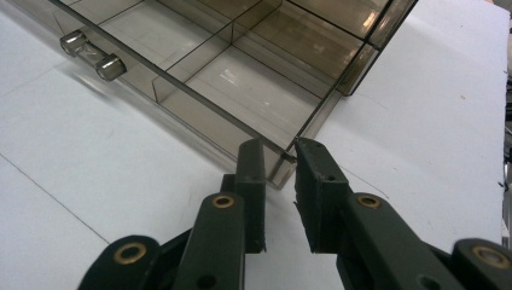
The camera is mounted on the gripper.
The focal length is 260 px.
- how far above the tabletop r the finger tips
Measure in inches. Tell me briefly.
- I'd estimate 0.8 inches.
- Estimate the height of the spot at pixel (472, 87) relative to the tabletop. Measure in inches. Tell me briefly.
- Its height is 0.0 inches.
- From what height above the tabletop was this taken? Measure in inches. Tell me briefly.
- The camera is at 4.6 inches.
